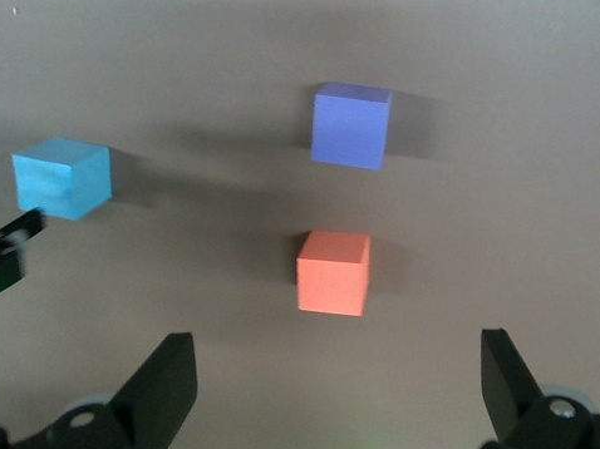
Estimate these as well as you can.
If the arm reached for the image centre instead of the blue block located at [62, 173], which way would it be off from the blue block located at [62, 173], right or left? right
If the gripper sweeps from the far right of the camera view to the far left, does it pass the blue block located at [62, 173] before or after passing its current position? after
